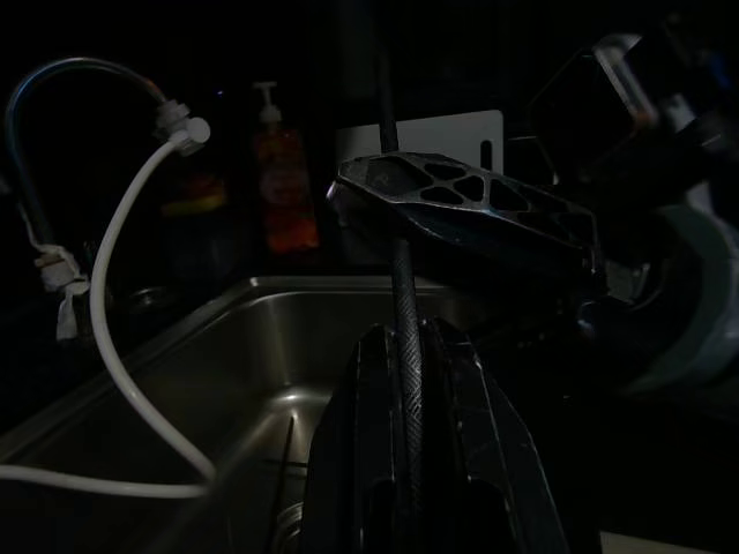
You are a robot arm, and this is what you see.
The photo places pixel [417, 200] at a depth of 4.0 inches.
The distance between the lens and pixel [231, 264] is 28.1 inches.
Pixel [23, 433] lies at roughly 15.0 inches from the camera.
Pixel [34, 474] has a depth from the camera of 13.7 inches.
